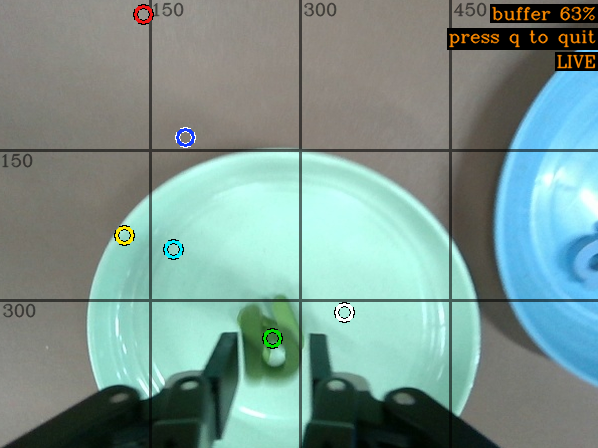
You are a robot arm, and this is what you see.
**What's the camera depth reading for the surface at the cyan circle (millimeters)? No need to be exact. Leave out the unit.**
208

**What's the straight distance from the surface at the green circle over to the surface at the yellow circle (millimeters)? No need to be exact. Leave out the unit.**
87

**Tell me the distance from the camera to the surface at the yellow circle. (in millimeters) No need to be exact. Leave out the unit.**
186

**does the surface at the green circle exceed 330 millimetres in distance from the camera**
no

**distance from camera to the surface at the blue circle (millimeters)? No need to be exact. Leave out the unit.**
203

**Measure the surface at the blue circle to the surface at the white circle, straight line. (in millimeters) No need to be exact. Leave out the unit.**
127

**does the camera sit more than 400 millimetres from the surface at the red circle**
no

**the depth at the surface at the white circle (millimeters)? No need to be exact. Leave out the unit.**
214

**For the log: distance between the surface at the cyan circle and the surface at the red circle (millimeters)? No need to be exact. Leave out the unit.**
120

